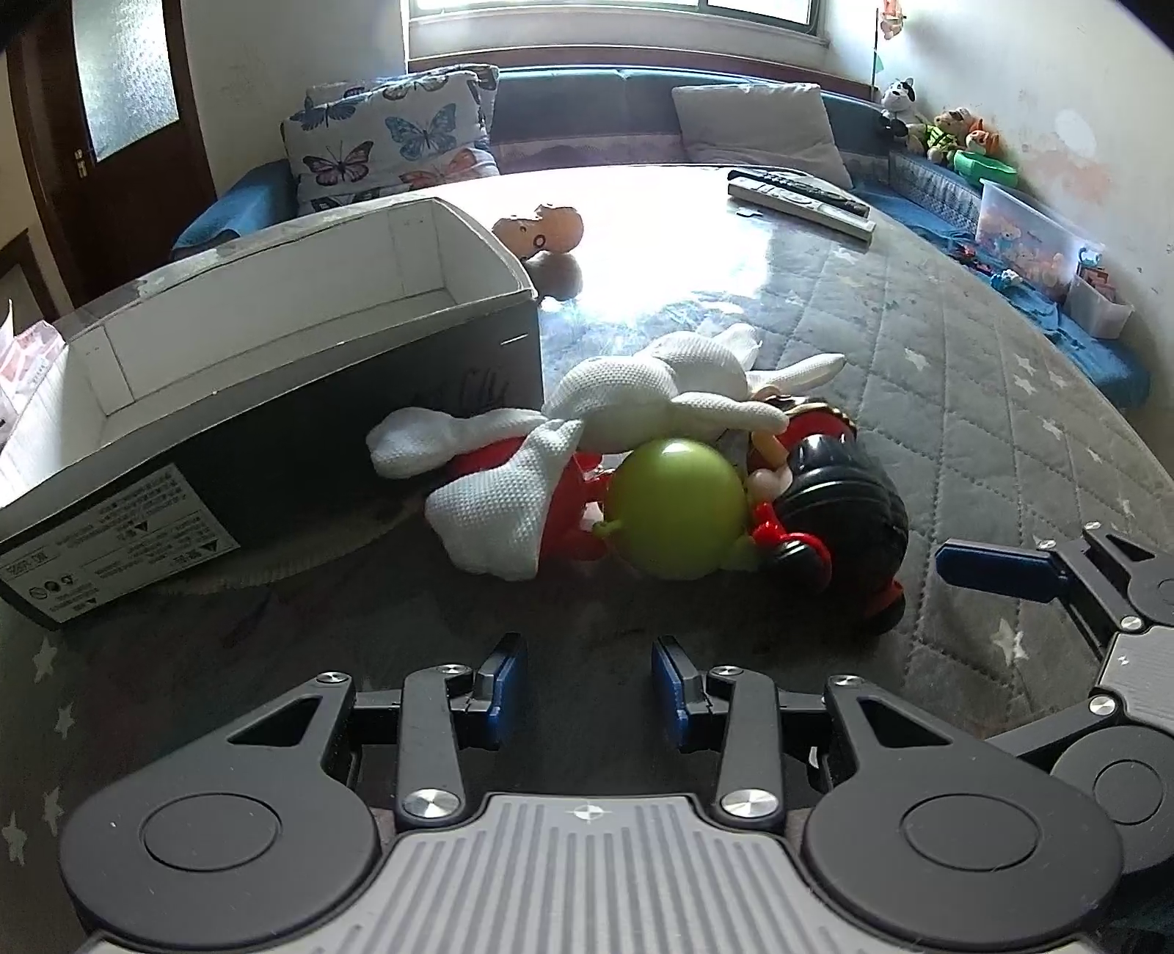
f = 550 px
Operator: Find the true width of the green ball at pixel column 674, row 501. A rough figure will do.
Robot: ~46mm
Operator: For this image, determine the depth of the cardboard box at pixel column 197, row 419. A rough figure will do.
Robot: ~149mm
